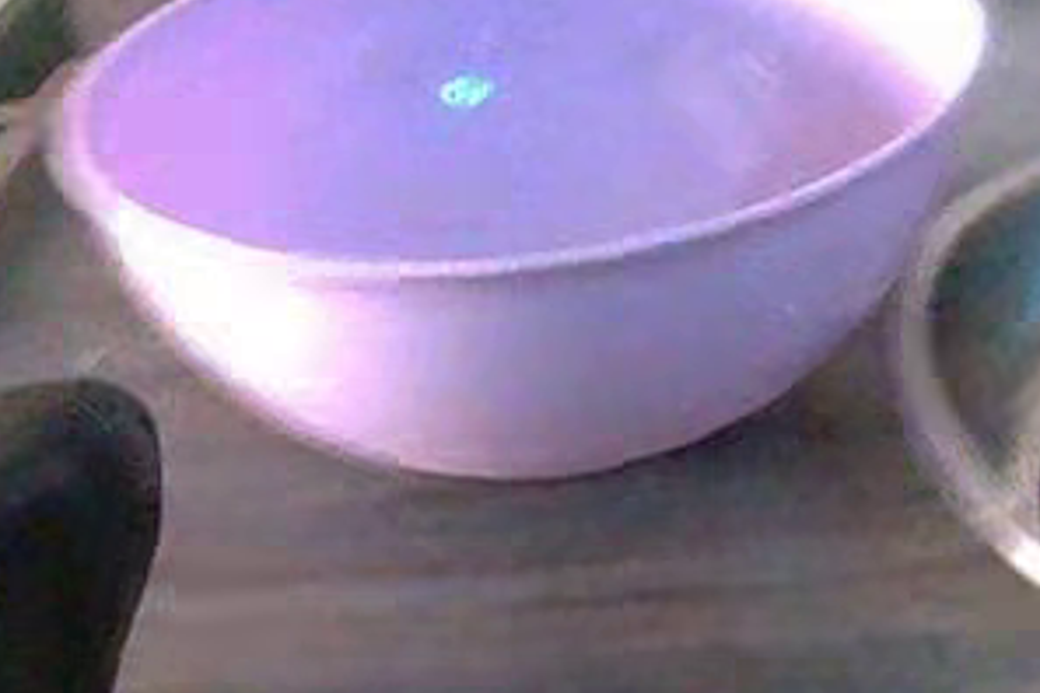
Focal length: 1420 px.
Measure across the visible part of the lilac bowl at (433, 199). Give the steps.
Actual size: about 11.4 cm
Endpoints: (99, 231), (946, 151)
Apparent size = sqrt((946 - 99)^2 + (231 - 151)^2) = 851 px
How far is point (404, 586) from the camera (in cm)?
21.1
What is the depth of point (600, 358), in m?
0.178
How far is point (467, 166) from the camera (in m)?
0.266
